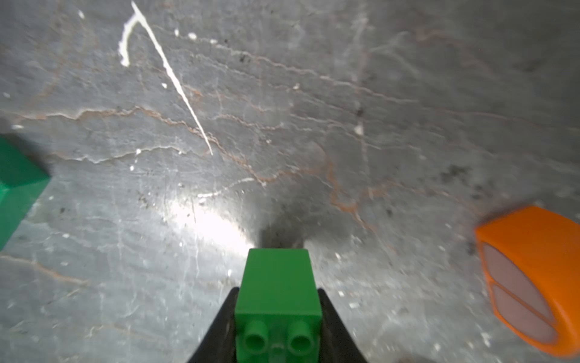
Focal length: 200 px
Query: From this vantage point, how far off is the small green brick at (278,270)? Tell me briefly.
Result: 9.4 cm, roughly.
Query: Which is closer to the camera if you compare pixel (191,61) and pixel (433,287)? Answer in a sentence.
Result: That's pixel (191,61).
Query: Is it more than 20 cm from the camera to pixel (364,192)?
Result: no
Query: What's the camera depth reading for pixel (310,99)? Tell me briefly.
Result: Roughly 9.9 cm.
